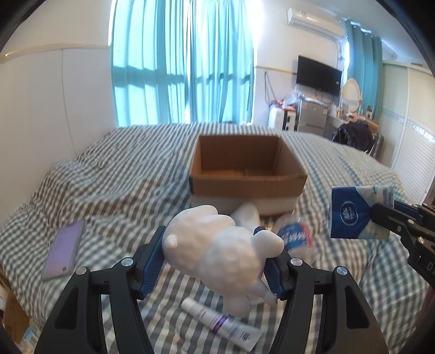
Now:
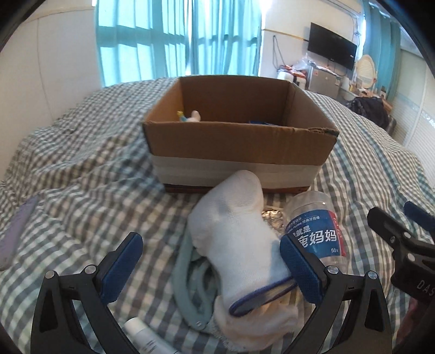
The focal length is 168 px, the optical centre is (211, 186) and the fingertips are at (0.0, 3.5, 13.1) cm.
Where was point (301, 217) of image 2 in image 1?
[285, 231]
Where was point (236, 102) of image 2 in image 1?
[240, 154]
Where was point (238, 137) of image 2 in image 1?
[246, 185]
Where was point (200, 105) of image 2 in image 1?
[214, 157]
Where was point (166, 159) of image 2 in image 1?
[202, 199]
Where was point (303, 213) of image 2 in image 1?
[286, 227]
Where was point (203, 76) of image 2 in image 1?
[216, 136]
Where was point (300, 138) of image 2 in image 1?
[282, 183]
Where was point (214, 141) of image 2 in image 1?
[233, 188]
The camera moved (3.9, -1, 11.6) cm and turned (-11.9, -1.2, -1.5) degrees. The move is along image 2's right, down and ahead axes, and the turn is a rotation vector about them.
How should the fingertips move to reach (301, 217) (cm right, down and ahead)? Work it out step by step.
Match in image 1: (285, 231)
Lens distortion: too large to triangulate
Estimated depth: about 13.9 cm
Right of the camera: about 8.5 cm
Down from the camera: about 2.9 cm
Offset = (right, down, depth) - fingertips = (8.5, 2.9, 13.9) - (0.0, 3.5, 13.1) = (8.5, -0.6, 0.8) cm
Is that point where the fingertips would close? no
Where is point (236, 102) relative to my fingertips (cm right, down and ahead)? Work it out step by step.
Match in image 1: (240, 154)
Lens distortion: too large to triangulate
Estimated depth: about 28.8 cm
Right of the camera: about 4.8 cm
Down from the camera: about -16.0 cm
Offset = (right, down, depth) - fingertips = (4.8, -16.0, 28.8) - (0.0, 3.5, 13.1) = (4.8, -19.5, 15.7) cm
Is that point where the fingertips would close? no
